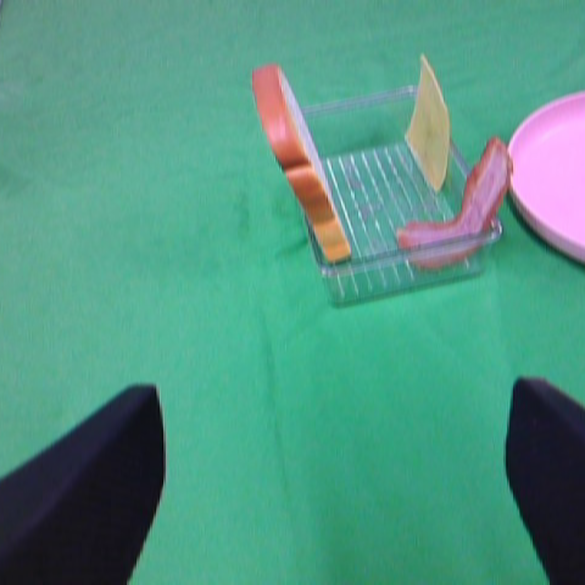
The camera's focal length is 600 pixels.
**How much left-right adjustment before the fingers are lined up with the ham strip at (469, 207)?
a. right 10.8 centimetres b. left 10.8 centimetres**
a

